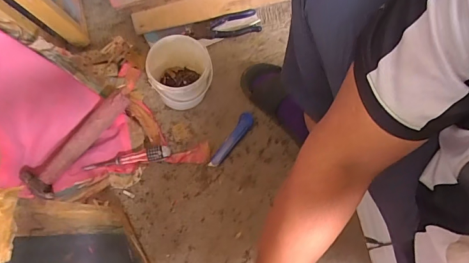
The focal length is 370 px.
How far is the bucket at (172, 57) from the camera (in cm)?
79.5
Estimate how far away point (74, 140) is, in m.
0.735
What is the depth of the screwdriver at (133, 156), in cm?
74.8
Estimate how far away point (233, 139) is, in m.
0.797
